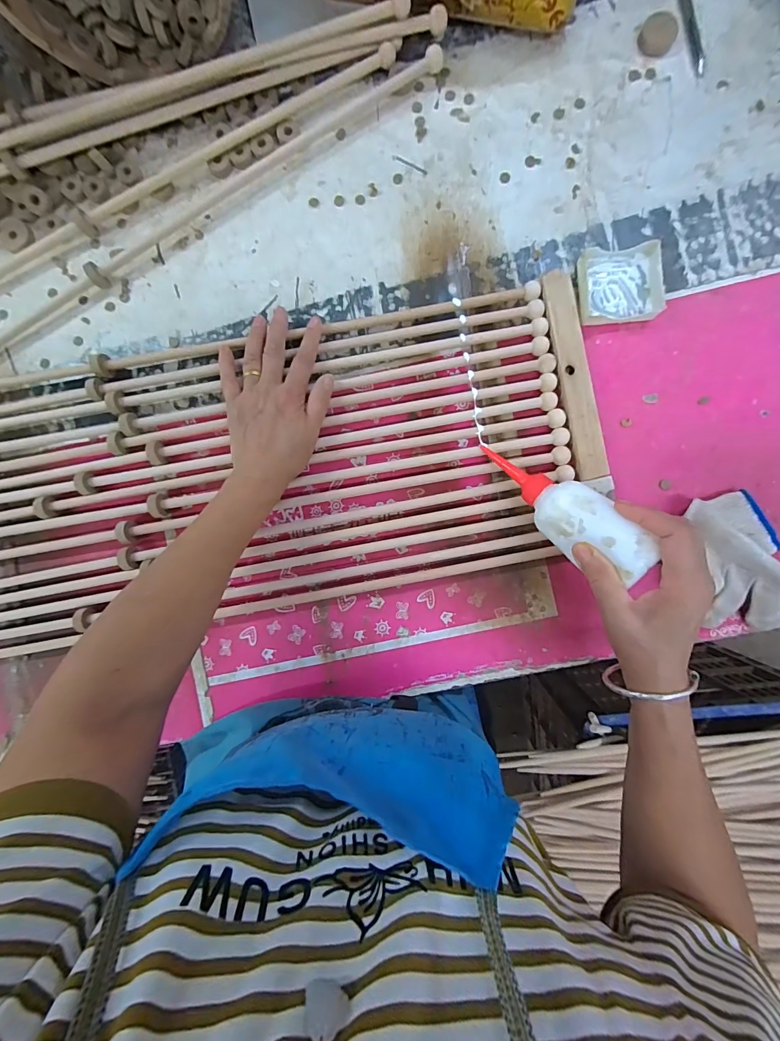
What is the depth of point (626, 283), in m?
0.382
